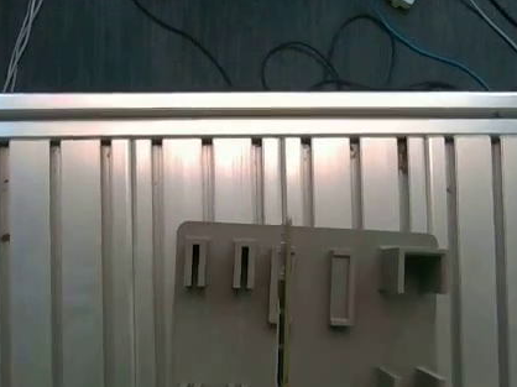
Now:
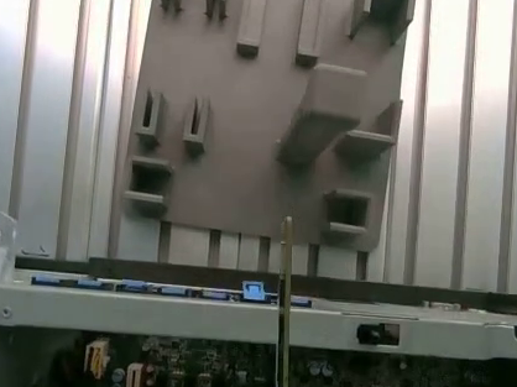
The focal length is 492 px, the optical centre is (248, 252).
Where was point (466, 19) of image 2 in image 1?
[494, 251]
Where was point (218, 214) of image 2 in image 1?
out of view
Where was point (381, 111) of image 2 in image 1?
[418, 370]
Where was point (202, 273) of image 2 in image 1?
out of view
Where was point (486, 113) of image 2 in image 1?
out of view
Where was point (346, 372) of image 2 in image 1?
out of view
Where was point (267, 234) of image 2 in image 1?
out of view
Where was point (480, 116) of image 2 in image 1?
out of view
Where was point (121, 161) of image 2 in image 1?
out of view
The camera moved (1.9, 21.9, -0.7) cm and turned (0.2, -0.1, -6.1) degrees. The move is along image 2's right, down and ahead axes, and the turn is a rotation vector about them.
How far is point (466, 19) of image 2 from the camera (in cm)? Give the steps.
In image 1: (494, 251)
Lens distortion: small
With the camera's turn undone = (494, 251) rotated by (-0.2, 0.1, 6.1) degrees = (494, 279)
Disparity in y = 279 - 19 = 260 px
Pixels from centre = 279 - 252 = 27 px
Depth = (focal length * move down - pixels from centre * move ahead) / disparity = (492 * 21.9 - 27 * (-0.7)) / 260 = (10774.8 - (-18.9)) / 260 = 10793.7 / 260 = 41.5 cm
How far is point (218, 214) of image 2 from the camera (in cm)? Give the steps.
In image 1: out of view, so can't triangulate
Depth ≈ 38.5 cm
